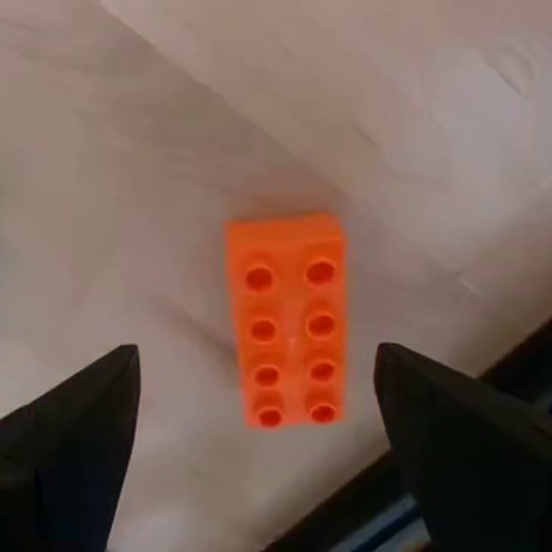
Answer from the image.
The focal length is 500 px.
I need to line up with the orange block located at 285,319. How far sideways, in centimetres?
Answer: The TCP must translate sideways to align with the orange block located at 285,319, by 1 centimetre right.
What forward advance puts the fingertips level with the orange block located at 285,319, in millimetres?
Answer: In the pointing direction, the distance still to close between the jaws and the orange block located at 285,319 is 33 millimetres.
